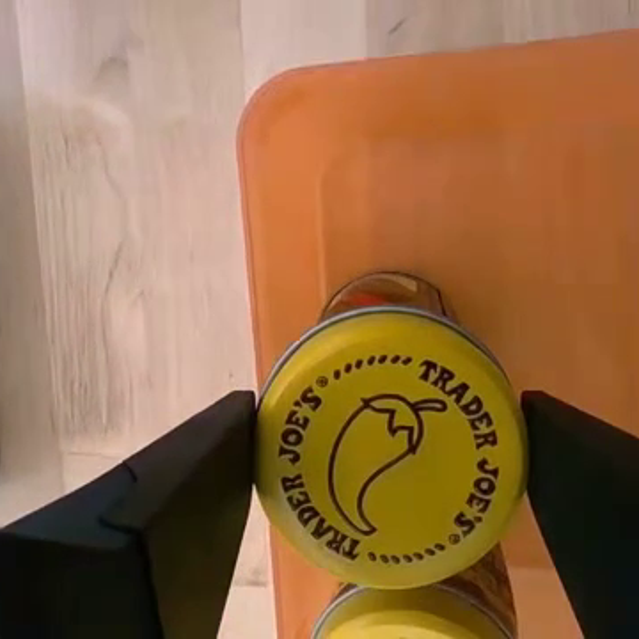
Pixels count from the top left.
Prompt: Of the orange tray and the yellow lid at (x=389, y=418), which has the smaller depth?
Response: yellow lid

